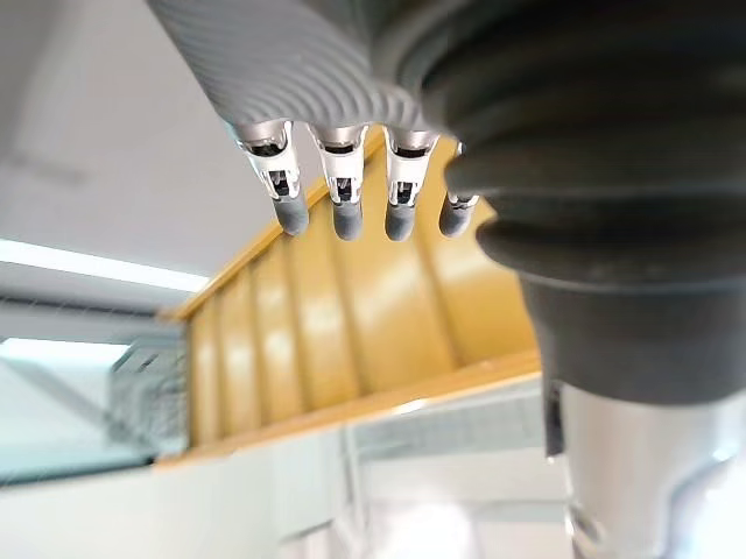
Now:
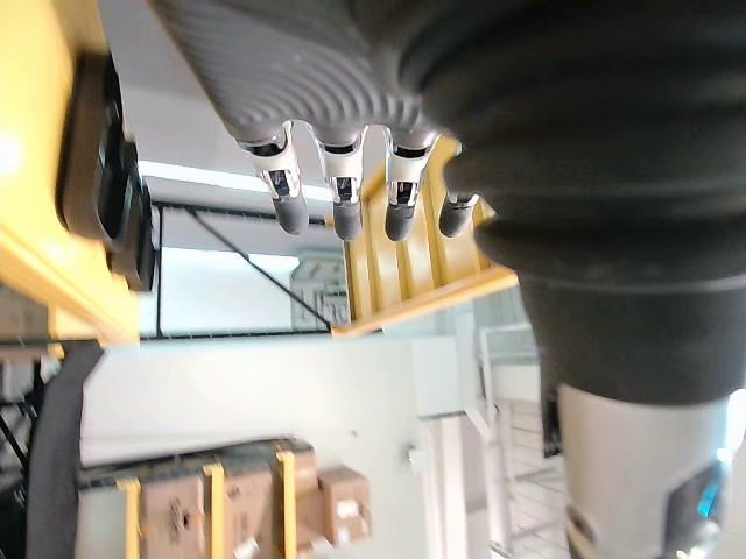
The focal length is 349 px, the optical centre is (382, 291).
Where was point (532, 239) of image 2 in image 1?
on the gripper
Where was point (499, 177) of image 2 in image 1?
on the gripper
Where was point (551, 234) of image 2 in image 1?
on the gripper
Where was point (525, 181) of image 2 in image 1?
on the gripper
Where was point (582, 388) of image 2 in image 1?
on the gripper
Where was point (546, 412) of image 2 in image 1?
on the gripper
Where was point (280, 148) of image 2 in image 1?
on the gripper
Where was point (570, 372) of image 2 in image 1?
on the gripper
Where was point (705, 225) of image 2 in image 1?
on the gripper
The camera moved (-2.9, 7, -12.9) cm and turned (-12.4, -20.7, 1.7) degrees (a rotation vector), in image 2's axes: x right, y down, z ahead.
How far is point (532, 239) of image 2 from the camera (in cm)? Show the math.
In image 1: it moves with the camera, so can't triangulate
Depth ≈ 5.9 cm
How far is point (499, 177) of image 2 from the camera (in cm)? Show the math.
In image 1: it moves with the camera, so can't triangulate
Depth ≈ 6.0 cm
